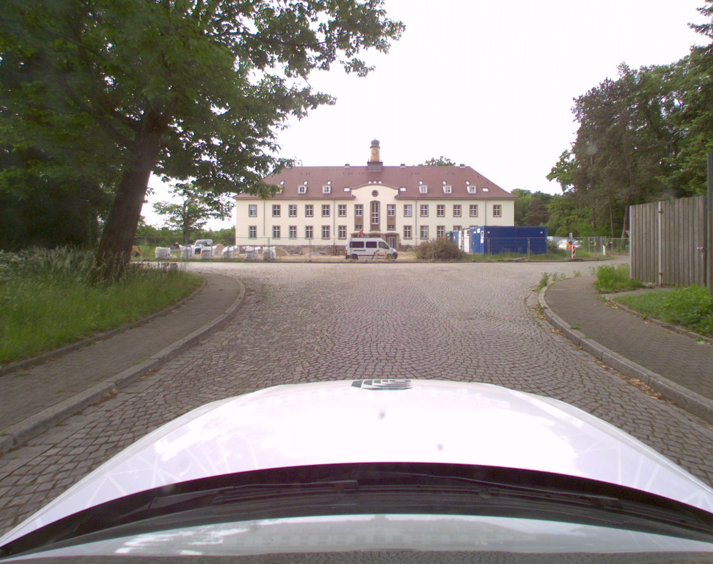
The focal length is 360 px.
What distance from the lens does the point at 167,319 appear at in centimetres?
748

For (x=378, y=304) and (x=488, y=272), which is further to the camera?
(x=488, y=272)

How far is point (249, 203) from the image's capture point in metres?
65.2

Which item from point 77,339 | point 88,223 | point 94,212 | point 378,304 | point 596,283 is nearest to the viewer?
point 77,339

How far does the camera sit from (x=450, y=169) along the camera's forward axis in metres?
68.8

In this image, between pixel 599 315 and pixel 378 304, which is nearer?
pixel 599 315

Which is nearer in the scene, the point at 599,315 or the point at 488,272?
the point at 599,315

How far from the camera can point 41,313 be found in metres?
6.36

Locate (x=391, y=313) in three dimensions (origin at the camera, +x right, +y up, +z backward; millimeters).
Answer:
(771, -646, -7812)

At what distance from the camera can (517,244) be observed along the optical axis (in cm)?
3328

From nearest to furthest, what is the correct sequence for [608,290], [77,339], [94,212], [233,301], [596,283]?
[77,339]
[233,301]
[608,290]
[596,283]
[94,212]

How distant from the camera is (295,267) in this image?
2279 cm

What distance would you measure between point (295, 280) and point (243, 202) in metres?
54.9

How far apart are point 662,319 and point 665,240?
5.49 meters

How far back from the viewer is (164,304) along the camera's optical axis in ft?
28.4

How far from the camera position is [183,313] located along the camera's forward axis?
316 inches

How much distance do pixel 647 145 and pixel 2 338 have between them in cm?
5185

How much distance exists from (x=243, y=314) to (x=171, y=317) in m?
1.45

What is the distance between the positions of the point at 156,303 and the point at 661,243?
13.7 metres

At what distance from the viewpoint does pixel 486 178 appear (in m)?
66.7

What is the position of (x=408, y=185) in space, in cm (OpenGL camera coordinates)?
(989, 1779, -6565)

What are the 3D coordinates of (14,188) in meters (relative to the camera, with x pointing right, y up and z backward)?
(-9.60, 2.63, -10.59)

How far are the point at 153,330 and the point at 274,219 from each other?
200ft
